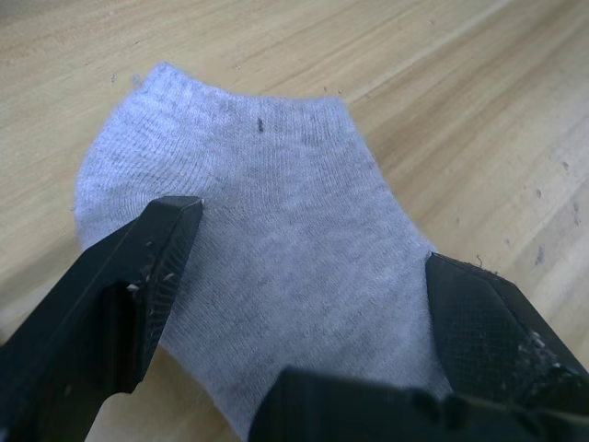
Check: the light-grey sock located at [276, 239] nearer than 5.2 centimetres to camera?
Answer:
no
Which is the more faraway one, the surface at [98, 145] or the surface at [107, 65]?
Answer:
surface at [107, 65]
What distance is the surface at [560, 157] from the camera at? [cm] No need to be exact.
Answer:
14
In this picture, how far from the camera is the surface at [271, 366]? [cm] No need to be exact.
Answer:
9
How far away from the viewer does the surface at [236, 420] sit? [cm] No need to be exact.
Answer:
8
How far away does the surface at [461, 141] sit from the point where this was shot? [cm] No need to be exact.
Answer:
14
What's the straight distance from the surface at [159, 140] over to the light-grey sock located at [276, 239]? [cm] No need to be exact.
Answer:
5
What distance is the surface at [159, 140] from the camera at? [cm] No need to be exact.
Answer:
12
